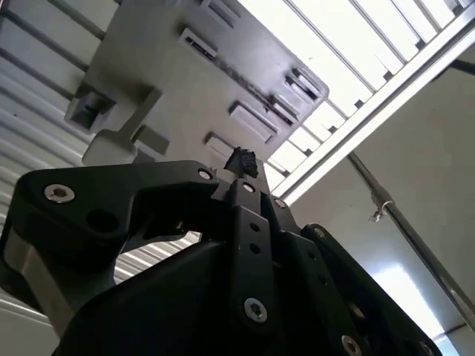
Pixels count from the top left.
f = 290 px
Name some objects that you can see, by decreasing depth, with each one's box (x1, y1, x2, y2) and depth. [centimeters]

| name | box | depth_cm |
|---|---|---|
| metal rod | [347, 152, 475, 331] | 55.1 |
| white wire rack | [240, 0, 475, 204] | 30.6 |
| gray plastic panel | [85, 0, 328, 165] | 29.2 |
| metal rod | [414, 0, 442, 33] | 28.3 |
| metal rod | [349, 0, 407, 64] | 28.2 |

